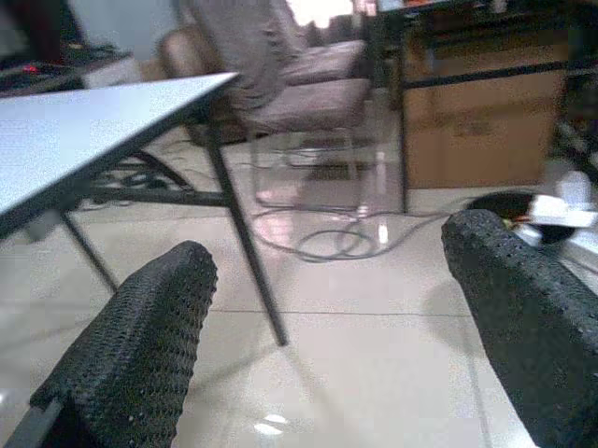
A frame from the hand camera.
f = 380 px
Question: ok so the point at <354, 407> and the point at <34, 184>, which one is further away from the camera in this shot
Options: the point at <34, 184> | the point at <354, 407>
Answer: the point at <354, 407>

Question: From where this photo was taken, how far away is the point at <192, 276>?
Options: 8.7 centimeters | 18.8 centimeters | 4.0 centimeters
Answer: 8.7 centimeters

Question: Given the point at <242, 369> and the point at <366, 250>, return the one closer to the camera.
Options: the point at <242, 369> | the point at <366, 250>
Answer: the point at <242, 369>

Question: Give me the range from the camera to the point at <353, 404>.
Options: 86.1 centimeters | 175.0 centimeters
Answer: 86.1 centimeters

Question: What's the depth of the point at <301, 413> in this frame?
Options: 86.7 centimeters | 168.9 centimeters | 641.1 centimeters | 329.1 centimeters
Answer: 86.7 centimeters

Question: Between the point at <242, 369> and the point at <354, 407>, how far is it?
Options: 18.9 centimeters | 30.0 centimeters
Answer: 30.0 centimeters

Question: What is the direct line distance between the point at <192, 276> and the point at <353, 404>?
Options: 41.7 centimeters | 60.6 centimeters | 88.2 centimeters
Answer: 88.2 centimeters

